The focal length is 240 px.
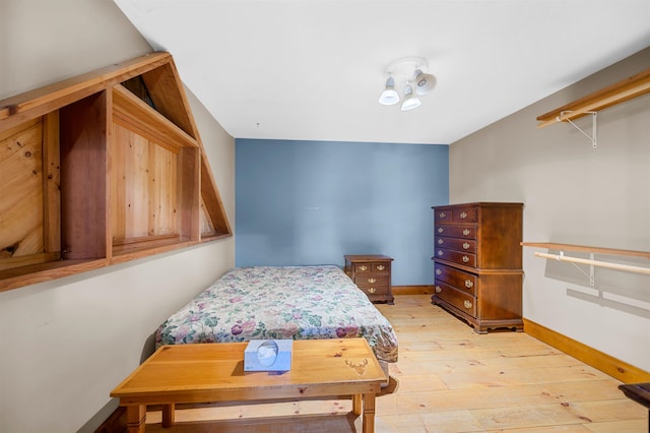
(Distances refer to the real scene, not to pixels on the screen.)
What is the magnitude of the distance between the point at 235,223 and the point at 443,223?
2803 millimetres

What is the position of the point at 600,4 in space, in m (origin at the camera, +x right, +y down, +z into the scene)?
(1.40, -1.08, 1.25)

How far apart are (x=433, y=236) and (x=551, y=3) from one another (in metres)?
2.85

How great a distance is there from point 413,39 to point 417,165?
2.40m

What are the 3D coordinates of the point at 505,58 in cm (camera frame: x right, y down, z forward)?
(123, -108, 167)

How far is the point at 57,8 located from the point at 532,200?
348 cm

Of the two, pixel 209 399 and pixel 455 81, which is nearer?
pixel 209 399

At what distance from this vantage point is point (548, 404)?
1498 mm

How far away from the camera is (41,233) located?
985 mm

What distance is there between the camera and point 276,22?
136 cm

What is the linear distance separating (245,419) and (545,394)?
1.88m

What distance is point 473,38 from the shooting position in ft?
4.85

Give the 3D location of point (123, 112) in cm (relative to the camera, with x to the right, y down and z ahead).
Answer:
(-114, -59, 138)

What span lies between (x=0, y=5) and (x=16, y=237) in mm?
769

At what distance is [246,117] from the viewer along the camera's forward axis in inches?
106

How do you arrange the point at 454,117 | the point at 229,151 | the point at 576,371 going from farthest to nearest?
the point at 229,151
the point at 454,117
the point at 576,371

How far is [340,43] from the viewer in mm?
1517

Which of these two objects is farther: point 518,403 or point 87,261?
point 518,403

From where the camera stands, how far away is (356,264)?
10.4ft

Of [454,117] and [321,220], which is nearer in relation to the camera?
[454,117]

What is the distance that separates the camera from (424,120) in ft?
9.08

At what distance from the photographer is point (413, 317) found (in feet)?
9.15

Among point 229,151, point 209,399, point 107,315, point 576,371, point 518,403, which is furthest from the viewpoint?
point 229,151
